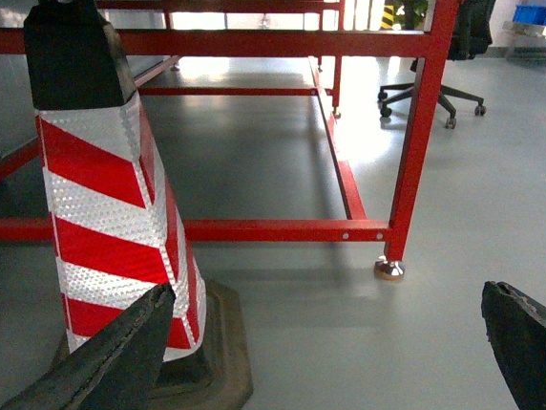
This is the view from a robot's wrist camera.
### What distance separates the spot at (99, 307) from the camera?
546 mm

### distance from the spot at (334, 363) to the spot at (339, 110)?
1695 mm

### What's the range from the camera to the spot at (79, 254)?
527 mm

